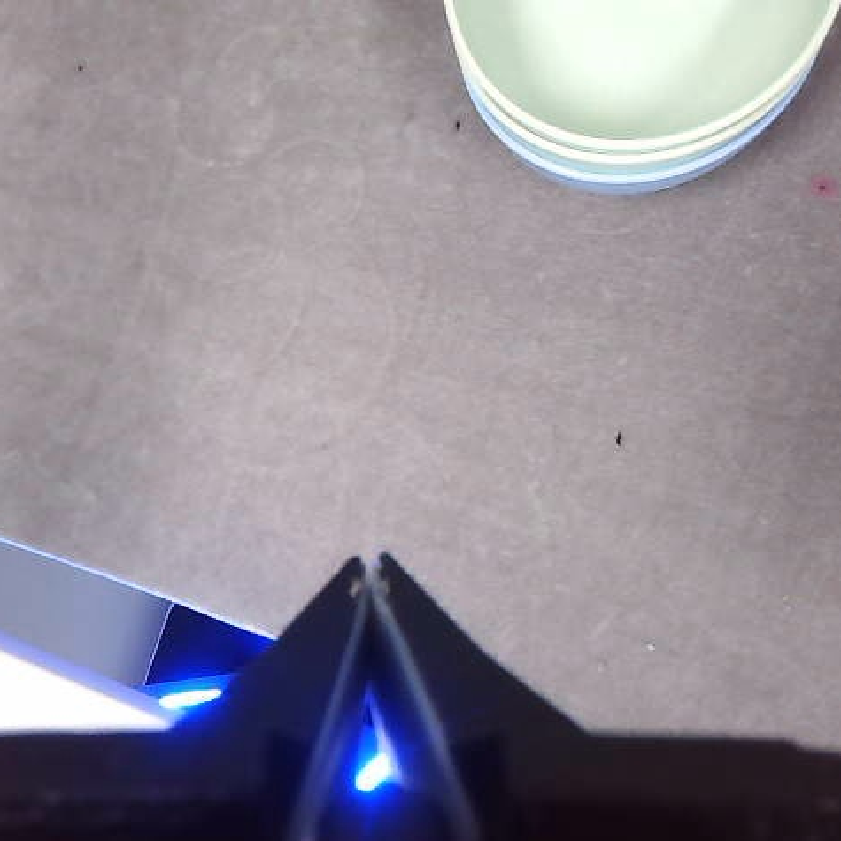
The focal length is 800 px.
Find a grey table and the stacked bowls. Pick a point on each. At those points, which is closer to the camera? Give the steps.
Grey table: at (236, 319), depth ≈ 39.7 cm
Stacked bowls: at (641, 91), depth ≈ 35.7 cm
Compare the depths: 35.7 < 39.7
Closer to the camera: stacked bowls
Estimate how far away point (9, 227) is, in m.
0.44
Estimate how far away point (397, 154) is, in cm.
38.7
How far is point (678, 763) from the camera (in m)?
0.06
